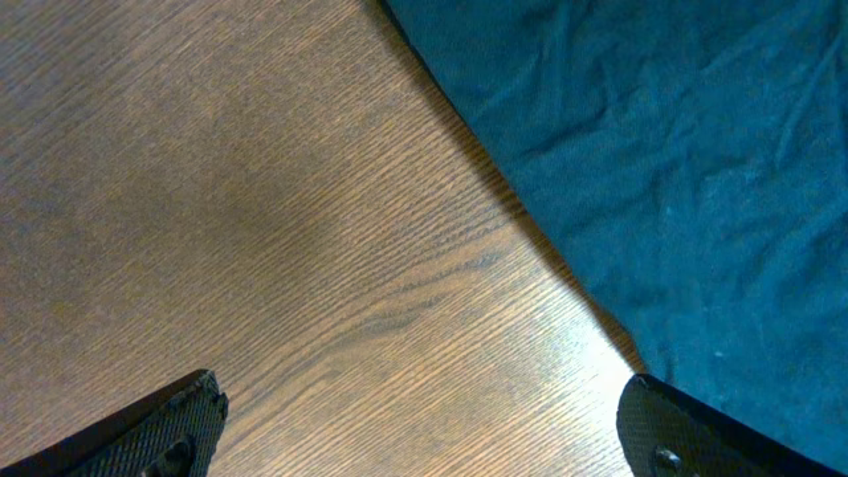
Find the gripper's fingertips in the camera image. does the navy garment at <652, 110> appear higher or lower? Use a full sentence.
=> The navy garment at <652, 110> is higher in the camera image.
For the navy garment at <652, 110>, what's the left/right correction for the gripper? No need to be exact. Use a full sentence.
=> Lining my fingers up with the navy garment at <652, 110> takes a sideways move of 10 cm right.
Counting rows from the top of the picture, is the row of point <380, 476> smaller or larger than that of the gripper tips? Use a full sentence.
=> The row number is larger for point <380, 476>.
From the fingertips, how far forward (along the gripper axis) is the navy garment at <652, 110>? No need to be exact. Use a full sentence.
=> Ignoring sideways offset, the navy garment at <652, 110> is ahead of the fingertips along the gripper's pointing direction by 12 cm.
